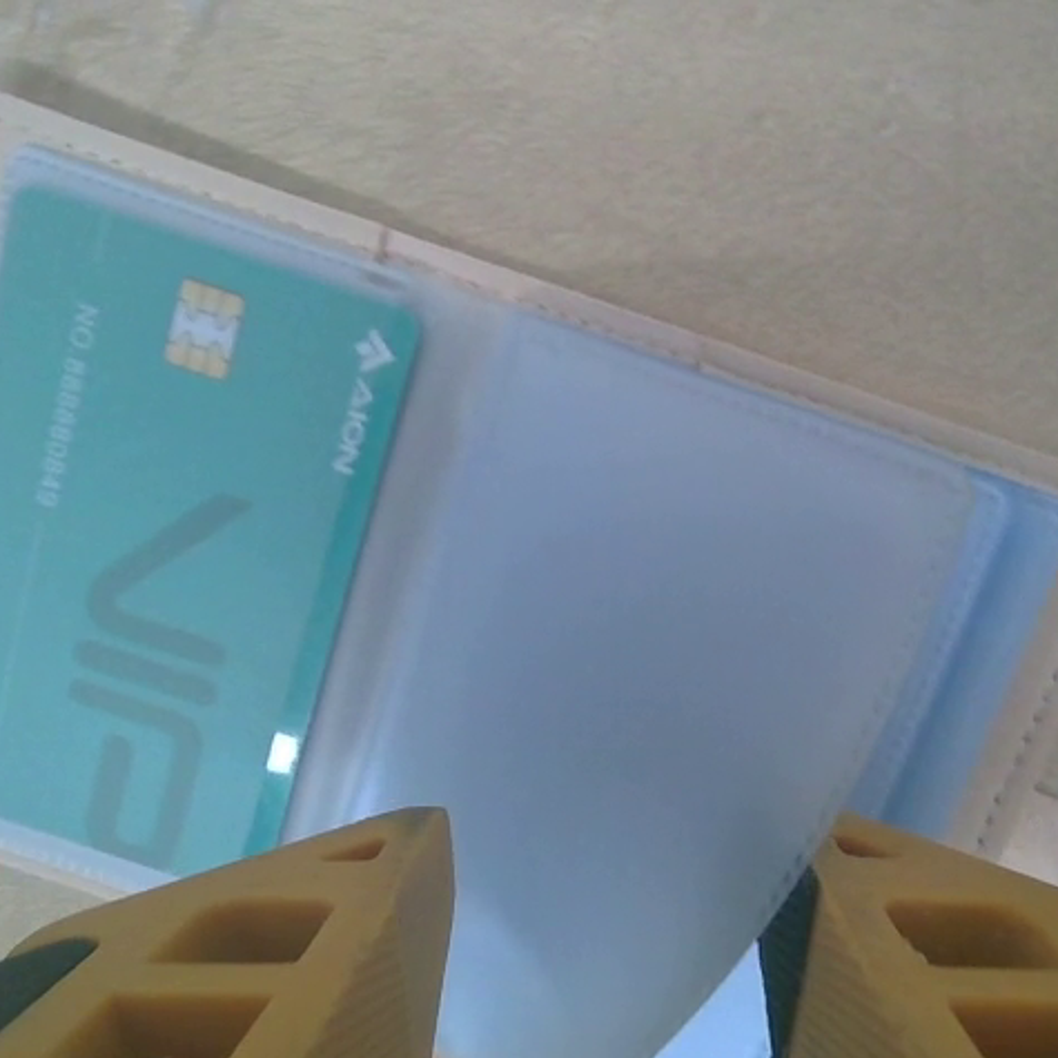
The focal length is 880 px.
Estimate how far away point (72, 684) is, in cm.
12.4
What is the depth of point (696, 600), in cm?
9.9
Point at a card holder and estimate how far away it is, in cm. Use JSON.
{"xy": [687, 600], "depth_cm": 9.9}
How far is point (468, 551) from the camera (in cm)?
11.0
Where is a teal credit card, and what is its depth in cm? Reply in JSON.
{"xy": [188, 388], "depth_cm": 11.7}
